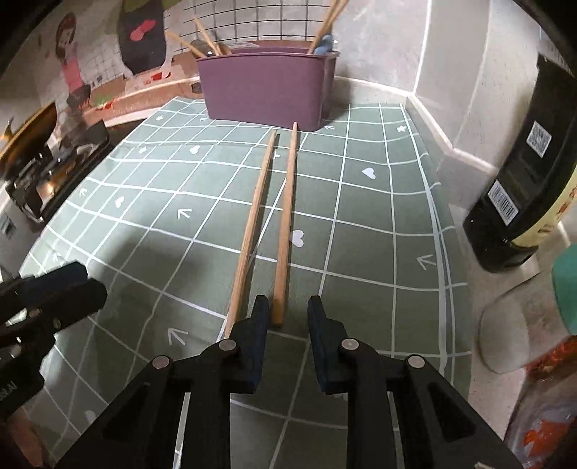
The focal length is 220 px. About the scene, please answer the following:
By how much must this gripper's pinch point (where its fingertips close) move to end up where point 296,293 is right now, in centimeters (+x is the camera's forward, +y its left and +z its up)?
(0.5, -0.4, 0.7)

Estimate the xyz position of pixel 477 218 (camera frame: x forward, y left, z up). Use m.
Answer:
(0.144, -0.171, 0.024)

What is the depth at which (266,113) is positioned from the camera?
0.251 meters

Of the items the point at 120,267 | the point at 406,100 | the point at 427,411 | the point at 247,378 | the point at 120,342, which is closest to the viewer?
the point at 427,411

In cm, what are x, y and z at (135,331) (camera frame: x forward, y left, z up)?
(11.2, 10.0, -5.7)

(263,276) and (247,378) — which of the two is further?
(263,276)

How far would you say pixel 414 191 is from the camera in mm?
176

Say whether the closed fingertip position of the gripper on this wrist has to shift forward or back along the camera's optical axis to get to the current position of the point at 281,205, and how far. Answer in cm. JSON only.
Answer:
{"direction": "forward", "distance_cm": 4.7}

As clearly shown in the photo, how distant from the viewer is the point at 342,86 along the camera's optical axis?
284 millimetres

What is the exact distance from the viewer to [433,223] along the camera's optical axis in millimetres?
150

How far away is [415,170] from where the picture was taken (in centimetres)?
18.6

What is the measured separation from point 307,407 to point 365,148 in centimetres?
25.2

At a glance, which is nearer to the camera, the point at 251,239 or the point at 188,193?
the point at 251,239

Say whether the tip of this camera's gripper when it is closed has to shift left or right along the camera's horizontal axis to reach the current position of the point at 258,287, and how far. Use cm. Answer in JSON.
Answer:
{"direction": "left", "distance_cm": 1.9}

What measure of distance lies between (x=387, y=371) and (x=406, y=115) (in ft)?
1.049

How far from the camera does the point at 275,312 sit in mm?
124

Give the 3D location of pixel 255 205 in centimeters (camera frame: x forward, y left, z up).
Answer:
(17.4, 2.5, 3.2)

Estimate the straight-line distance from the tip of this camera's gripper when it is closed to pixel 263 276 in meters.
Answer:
0.026

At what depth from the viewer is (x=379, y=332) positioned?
0.116 meters

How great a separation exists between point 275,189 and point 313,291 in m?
0.097

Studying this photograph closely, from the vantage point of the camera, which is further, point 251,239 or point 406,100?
point 406,100

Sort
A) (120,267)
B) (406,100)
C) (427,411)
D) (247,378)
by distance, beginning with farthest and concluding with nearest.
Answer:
(406,100), (120,267), (247,378), (427,411)

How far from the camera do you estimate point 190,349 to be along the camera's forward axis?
110mm

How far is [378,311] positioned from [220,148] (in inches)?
8.90

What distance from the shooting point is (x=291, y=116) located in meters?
0.245

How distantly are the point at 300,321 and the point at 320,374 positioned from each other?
0.051 metres

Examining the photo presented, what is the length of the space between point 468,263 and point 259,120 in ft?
0.963
